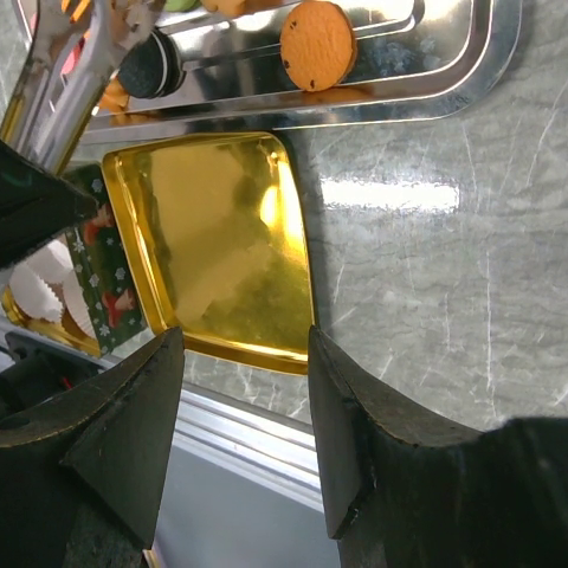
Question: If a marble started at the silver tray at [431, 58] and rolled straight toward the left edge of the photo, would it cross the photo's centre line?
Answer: Yes

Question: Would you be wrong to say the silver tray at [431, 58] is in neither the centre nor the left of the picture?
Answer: No

